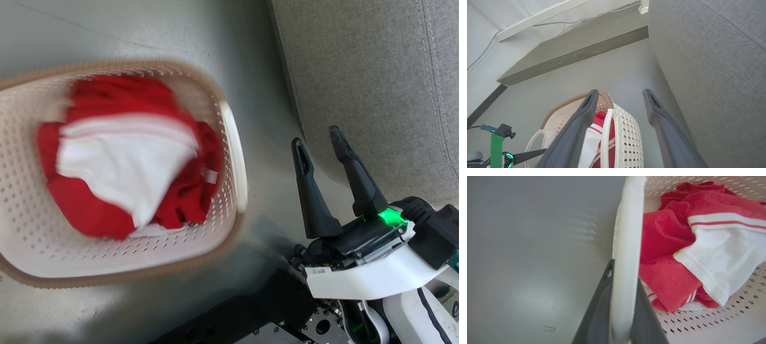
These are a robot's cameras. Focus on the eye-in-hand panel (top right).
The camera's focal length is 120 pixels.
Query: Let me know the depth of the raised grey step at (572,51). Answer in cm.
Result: I'd say 61.6 cm.
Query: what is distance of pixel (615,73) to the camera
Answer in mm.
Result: I'd estimate 543 mm.
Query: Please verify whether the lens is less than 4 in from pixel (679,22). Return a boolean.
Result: false
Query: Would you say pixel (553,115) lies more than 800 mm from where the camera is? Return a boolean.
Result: false
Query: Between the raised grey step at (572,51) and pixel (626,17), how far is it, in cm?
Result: About 36.1 cm, straight-line.
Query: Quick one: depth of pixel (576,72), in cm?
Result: It's 62.7 cm away.
